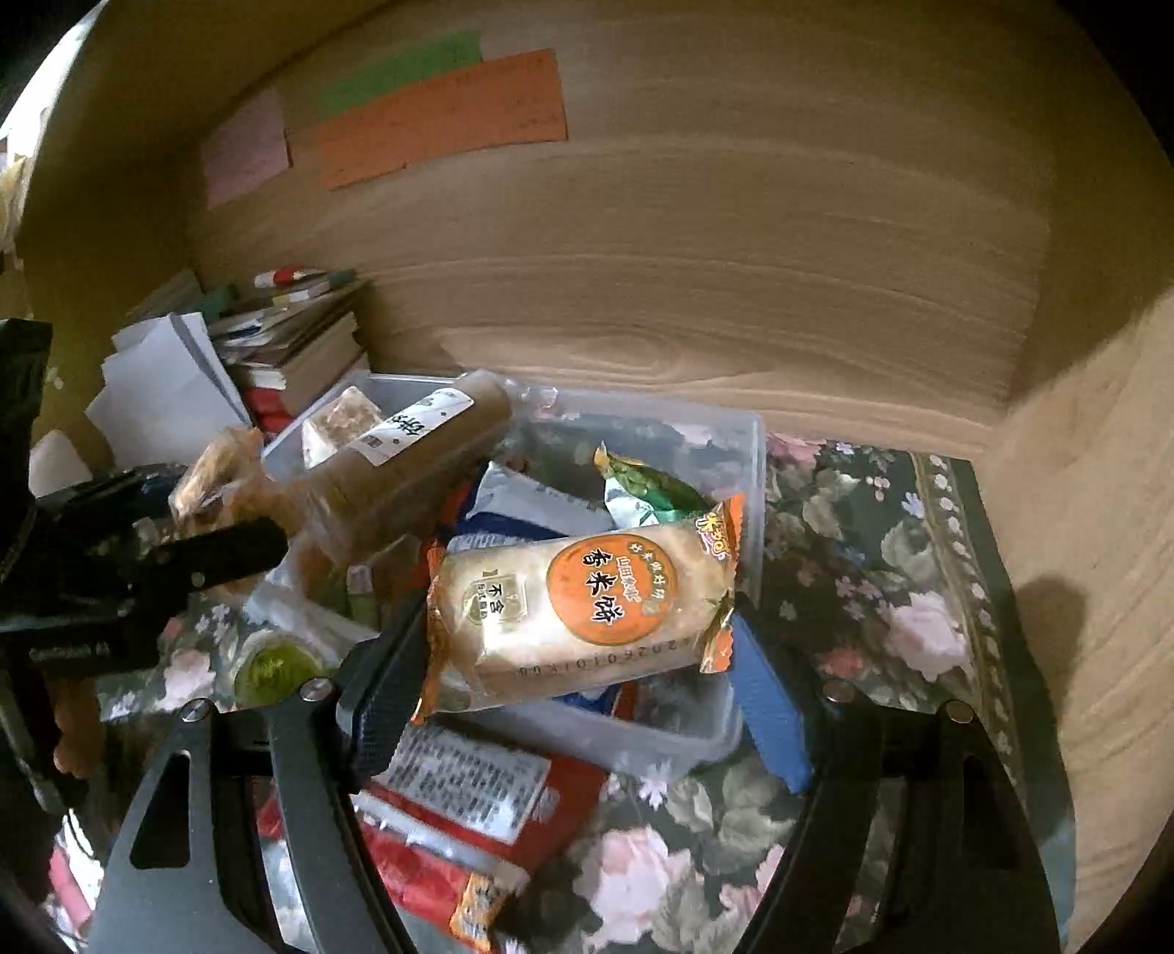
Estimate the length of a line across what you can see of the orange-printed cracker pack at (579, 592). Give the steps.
Physical span ≈ 4.0 cm
Edges: (571, 538), (594, 686)
Apparent span = √((594 - 571)² + (686 - 538)²) = 150 px
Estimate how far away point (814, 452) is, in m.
0.272
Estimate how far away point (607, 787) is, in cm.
15.2
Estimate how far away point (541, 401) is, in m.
0.240
